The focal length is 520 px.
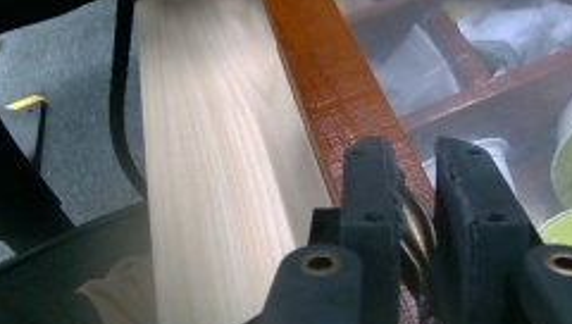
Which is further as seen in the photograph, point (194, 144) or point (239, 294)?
point (194, 144)

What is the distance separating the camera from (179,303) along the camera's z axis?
232mm

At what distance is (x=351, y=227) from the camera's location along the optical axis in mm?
79

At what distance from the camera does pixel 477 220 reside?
0.247 feet

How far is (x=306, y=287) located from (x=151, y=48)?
0.992ft

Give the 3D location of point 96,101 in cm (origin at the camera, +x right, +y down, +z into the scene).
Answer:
(-54.7, -18.0, 162.1)

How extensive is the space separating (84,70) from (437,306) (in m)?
1.790

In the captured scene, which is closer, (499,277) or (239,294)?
(499,277)

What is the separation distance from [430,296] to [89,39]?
191.4cm

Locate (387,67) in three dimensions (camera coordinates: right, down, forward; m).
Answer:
(0.037, -0.035, 0.187)

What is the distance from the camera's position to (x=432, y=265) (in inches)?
4.00

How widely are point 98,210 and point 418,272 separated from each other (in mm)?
1347

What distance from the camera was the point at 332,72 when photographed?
181 mm

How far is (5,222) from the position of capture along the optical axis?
465mm

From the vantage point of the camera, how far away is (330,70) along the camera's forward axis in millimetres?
182

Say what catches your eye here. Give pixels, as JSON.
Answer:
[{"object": "small brass knob", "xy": [413, 234]}]

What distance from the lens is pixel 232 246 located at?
239 mm

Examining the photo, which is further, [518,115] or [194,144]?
[194,144]
